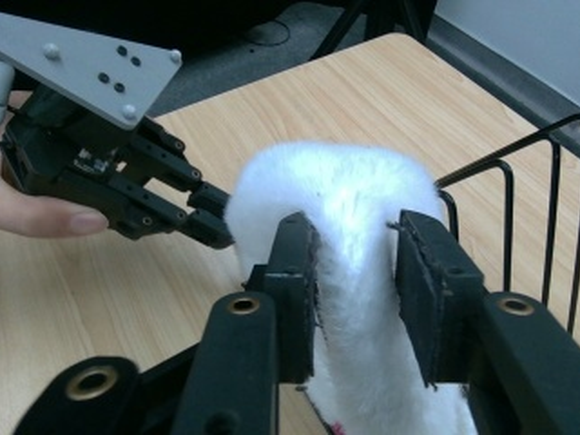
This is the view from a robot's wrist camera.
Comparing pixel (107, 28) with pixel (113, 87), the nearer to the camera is pixel (113, 87).
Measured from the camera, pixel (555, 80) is 48.5 in away.
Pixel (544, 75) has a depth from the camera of 49.4 in.
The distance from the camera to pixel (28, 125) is 7.9 in.
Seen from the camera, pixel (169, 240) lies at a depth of 13.8 in.
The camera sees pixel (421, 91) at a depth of 18.1 in.
